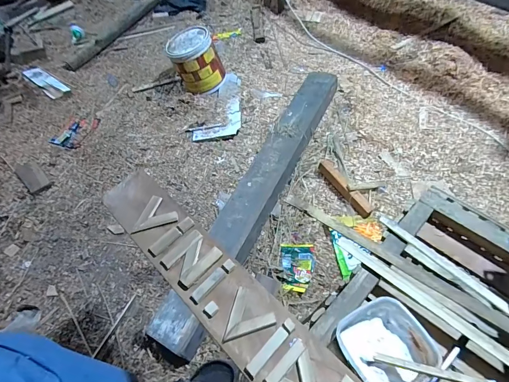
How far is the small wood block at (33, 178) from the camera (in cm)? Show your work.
Edge pixels: (18, 164), (41, 191)
Actual span: about 12.1 cm
Span in the image = sqrt((41 - 18)^2 + (191 - 164)^2) = 35 px
Focal length: about 310 px
Distance = focal length * actual span / span in the image = 310 * 12.1 / 35 = 107.2 cm
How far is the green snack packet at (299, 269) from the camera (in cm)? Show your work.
Edge pixels: (300, 244), (300, 293)
Actual span: about 13.1 cm
Span in the image = 293 - 244 = 49 px
Distance = focal length * actual span / span in the image = 310 * 13.1 / 49 = 82.9 cm
